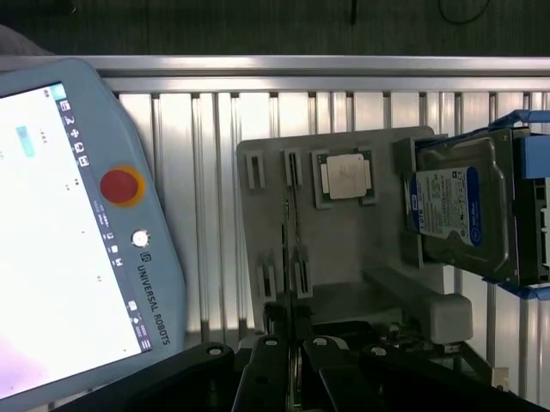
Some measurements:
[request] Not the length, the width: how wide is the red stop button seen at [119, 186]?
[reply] 3.1 cm.
